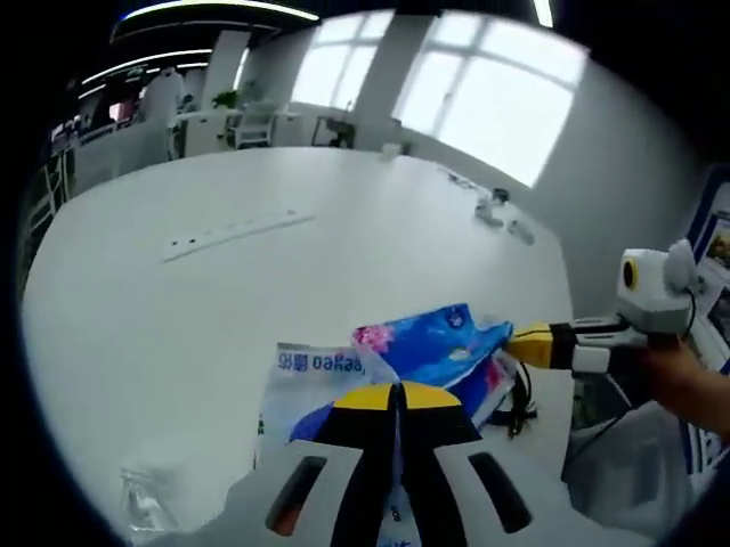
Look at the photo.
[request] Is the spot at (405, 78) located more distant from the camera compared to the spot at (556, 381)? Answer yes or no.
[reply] yes
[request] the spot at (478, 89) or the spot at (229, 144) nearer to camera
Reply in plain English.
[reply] Looking at the spot at (478, 89) and the spot at (229, 144), the camera sits closer to the spot at (478, 89).
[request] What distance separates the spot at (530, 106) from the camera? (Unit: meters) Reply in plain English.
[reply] The camera sees the spot at (530, 106) at a depth of 1.49 m.
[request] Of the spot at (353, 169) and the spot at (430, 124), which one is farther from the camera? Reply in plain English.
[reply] Of the pair the spot at (430, 124) and the spot at (353, 169), the one farther out is the spot at (430, 124).
